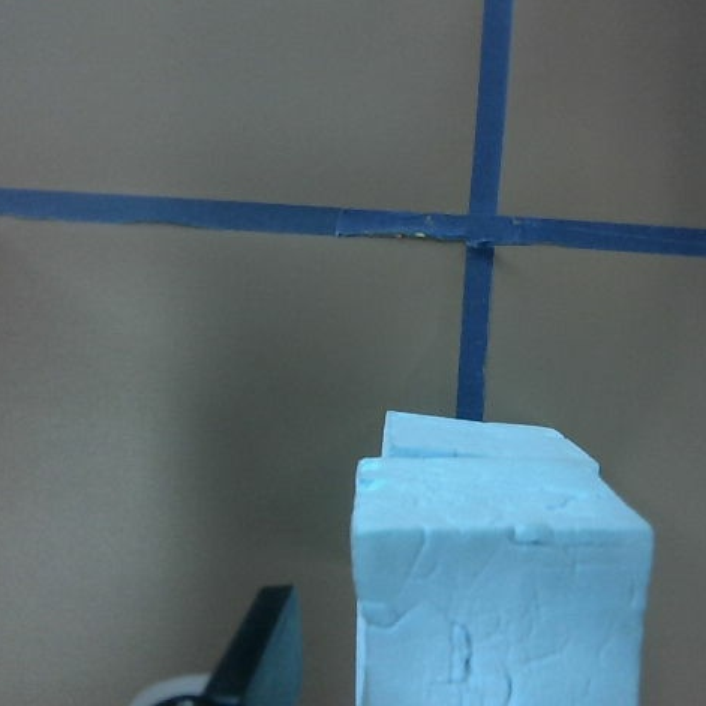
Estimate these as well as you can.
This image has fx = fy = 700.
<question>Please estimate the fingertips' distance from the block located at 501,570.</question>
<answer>about 13 mm</answer>
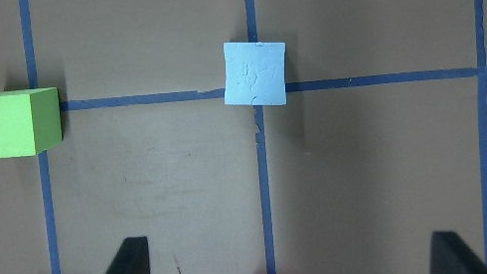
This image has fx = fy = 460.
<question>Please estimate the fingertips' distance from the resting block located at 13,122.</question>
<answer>about 371 mm</answer>
